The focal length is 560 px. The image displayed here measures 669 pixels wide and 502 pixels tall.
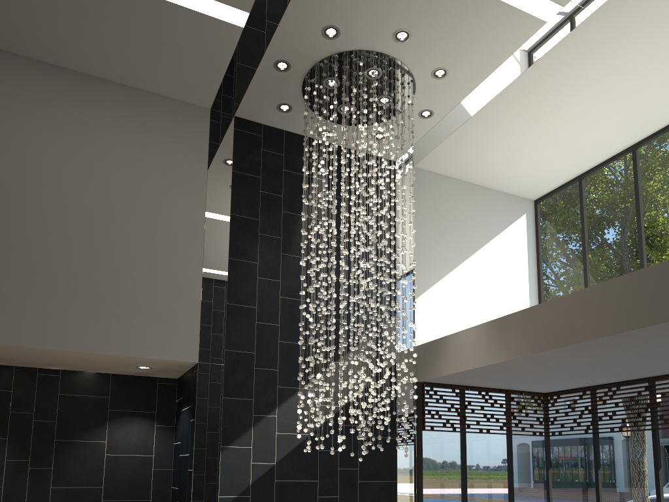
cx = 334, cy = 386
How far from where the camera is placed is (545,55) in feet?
19.4

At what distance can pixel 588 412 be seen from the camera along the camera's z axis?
7747 millimetres

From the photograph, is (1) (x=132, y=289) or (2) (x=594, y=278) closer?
(1) (x=132, y=289)

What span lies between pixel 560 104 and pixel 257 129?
12.1ft

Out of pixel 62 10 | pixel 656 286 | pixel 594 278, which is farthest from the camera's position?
pixel 594 278

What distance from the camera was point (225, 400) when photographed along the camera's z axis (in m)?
6.47

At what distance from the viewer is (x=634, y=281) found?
4.74 metres

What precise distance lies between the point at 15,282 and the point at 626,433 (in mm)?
7377

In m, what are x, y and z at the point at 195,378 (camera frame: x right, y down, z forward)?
(-1.60, -0.10, 6.48)

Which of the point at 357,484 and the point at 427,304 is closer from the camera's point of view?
the point at 357,484

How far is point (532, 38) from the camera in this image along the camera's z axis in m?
5.68

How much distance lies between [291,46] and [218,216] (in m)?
1.97

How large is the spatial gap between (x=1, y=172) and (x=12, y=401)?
2.57 meters

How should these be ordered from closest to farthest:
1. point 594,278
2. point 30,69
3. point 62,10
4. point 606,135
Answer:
point 62,10
point 30,69
point 606,135
point 594,278

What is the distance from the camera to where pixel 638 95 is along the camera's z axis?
6.52 metres

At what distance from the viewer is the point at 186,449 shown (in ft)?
21.7

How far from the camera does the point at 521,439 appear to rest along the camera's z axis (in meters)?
8.31

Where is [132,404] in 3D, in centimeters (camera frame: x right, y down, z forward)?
(-260, 24, 726)

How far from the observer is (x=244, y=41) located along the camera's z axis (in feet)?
18.9

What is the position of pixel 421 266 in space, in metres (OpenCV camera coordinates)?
(1.22, -1.69, 7.92)

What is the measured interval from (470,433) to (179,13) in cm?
598

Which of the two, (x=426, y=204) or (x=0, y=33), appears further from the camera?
(x=426, y=204)

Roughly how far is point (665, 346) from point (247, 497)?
4561mm
